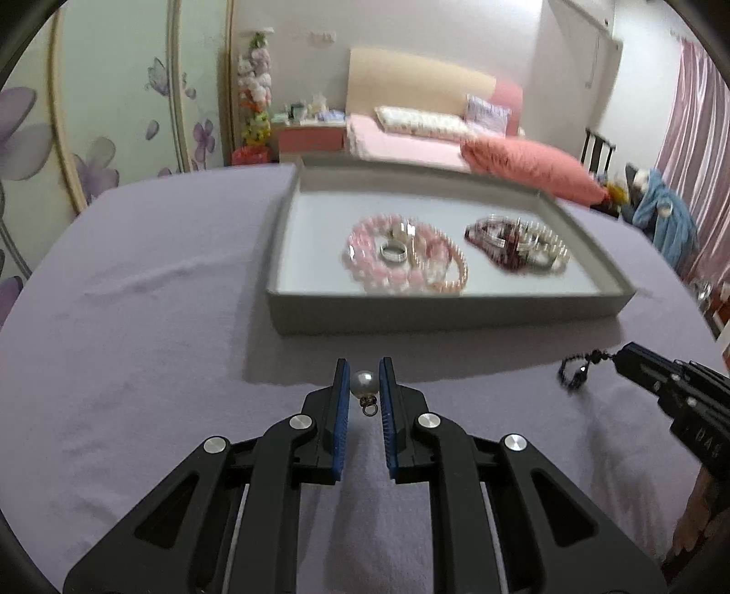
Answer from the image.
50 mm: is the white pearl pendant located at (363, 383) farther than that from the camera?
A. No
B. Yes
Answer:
B
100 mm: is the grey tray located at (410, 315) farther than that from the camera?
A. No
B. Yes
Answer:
B
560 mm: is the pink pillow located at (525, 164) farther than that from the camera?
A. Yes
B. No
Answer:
A
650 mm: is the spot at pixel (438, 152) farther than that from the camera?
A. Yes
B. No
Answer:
A
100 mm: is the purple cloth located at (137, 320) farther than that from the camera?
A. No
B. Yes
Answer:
B
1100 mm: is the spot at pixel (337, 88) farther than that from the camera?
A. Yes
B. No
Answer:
A
